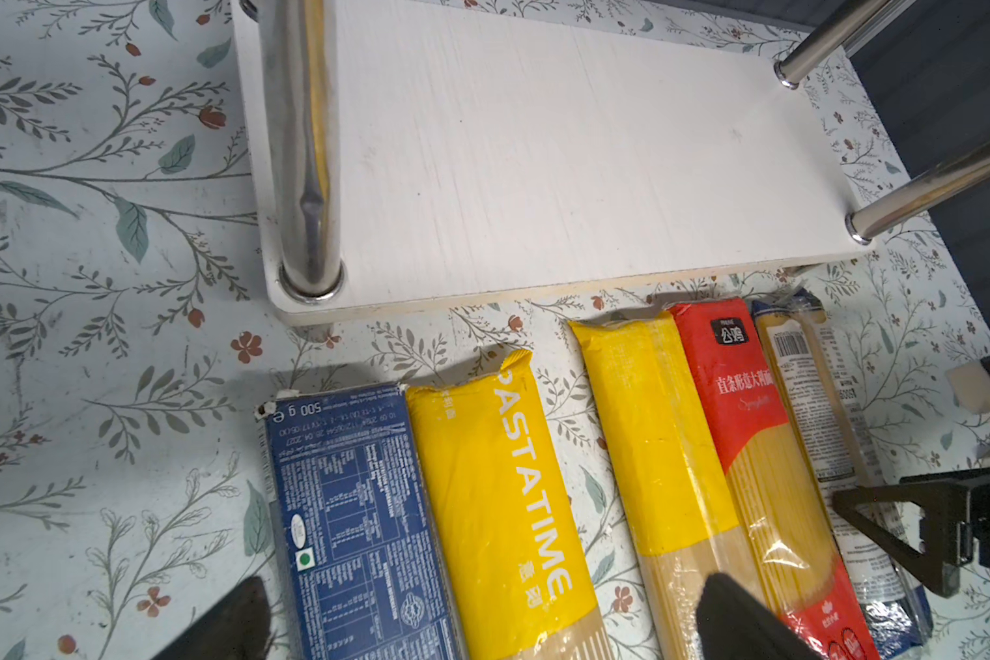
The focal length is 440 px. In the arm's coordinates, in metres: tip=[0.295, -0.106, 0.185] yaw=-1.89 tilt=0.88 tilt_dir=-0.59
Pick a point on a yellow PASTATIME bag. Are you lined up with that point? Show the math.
Yellow PASTATIME bag: at (507, 529)
Going straight down, the gripper lands at: (393, 563)
Error right in the picture ~ 0.064 m
Error up in the picture ~ 0.015 m
Picture right, in the arm's axes = (cos(yaw), sin(yaw)) = (cos(-1.89), sin(-1.89)) = (-0.314, -0.949)
Picture up, in the arm's axes = (-sin(yaw), cos(yaw)) = (0.949, -0.314)
Move = error right * picture right + error up * picture up = 0.064 * (-0.314, -0.949) + 0.015 * (0.949, -0.314) = (-0.006, -0.065) m
Goal = tip + move = (0.295, -0.106) + (-0.006, -0.065) = (0.289, -0.171) m
Length of the move = sqrt((-0.006)**2 + (-0.065)**2) = 0.065 m
Lined up (within 0.02 m)? 0.065 >= 0.02, so no
